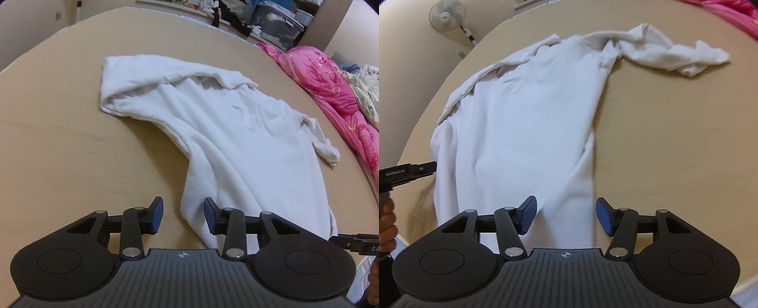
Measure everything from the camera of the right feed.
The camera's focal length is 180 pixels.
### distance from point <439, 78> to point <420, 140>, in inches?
about 58.3 in

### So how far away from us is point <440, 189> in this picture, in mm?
about 213 mm

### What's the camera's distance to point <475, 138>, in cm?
about 26.5 cm

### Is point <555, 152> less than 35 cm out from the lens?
yes

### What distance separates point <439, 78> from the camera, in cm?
about 137.4 cm

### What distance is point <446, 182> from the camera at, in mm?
about 220 mm

